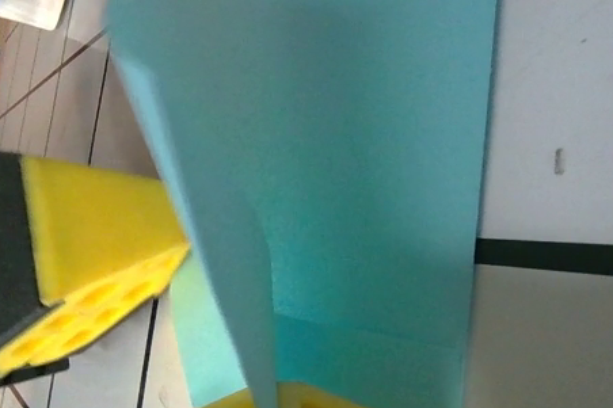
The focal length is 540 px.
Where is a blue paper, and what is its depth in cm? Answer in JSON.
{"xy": [305, 68], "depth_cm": 11.9}
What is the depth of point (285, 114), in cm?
11.9
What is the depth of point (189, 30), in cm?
12.1
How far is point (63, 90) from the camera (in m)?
0.329
